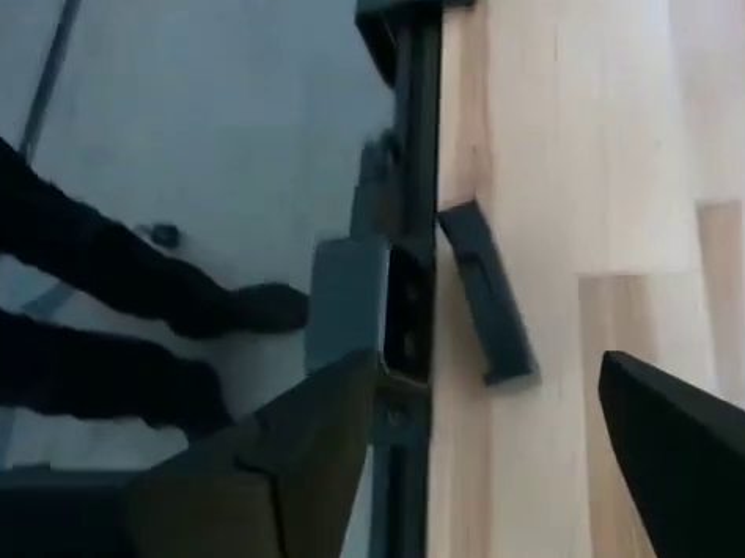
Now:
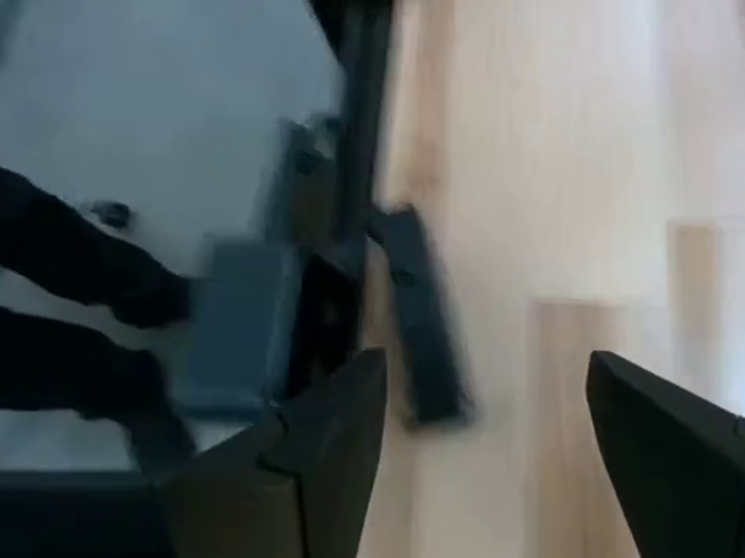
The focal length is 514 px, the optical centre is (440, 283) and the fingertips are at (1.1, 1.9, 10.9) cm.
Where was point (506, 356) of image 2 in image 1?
[558, 324]
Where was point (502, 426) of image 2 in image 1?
[558, 384]
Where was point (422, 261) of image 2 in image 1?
[486, 246]
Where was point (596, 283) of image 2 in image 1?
[633, 257]
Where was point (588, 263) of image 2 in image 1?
[625, 240]
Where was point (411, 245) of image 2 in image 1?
[477, 233]
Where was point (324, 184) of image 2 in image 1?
[394, 190]
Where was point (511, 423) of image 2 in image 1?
[566, 381]
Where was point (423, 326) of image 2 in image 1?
[489, 301]
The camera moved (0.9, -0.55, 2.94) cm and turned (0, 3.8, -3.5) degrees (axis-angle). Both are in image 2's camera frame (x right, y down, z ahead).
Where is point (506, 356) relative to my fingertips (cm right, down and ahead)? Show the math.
In image 1: (558, 324)
Lens distortion: small
With the camera's turn undone = (558, 324) rotated by (0, -3.8, 3.5) degrees = (520, 329)
Shift in y = 329 - 356 = -27 px
Pixels from centre = 329 - 283 = 46 px
Depth = (focal length * move down - pixels from centre * move ahead) / shift = (514 * (-0.55) - 46 * 2.94) / (-27) = (-282.7 - 135.24) / (-27) = -417.94 / (-27) = 15.5 cm
Right of the camera = (x - centre x) * depth / focal length = (506 - 440) * 15.5 / 514 = 2.0 cm
Down from the camera = (y - centre y) * depth / focal length = (356 - 283) * 15.5 / 514 = 2.2 cm
From the fingertips = (right, down, depth) - fingertips = (2.0, 2.2, 15.5) - (1.1, 1.9, 10.9) = (0.9, 0.3, 4.6) cm
Would the fingertips close on that exact spot? no
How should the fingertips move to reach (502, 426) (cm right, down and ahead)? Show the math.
In image 1: (558, 384)
Lens distortion: small
With the camera's turn undone = (558, 384) rotated by (0, -3.8, 3.5) degrees = (516, 389)
Shift in y = 389 - 426 = -37 px
Pixels from centre = 389 - 283 = 106 px
Depth = (focal length * move down - pixels from centre * move ahead) / shift = (514 * (-0.55) - 106 * 2.94) / (-37) = (-282.7 - 311.64) / (-37) = -594.34 / (-37) = 16.1 cm
Right of the camera = (x - centre x) * depth / focal length = (502 - 440) * 16.1 / 514 = 1.9 cm
Down from the camera = (y - centre y) * depth / focal length = (426 - 283) * 16.1 / 514 = 4.5 cm
From the fingertips = (right, down, depth) - fingertips = (1.9, 4.5, 16.1) - (1.1, 1.9, 10.9) = (0.8, 2.6, 5.2) cm
Would the fingertips close on that exact spot? no
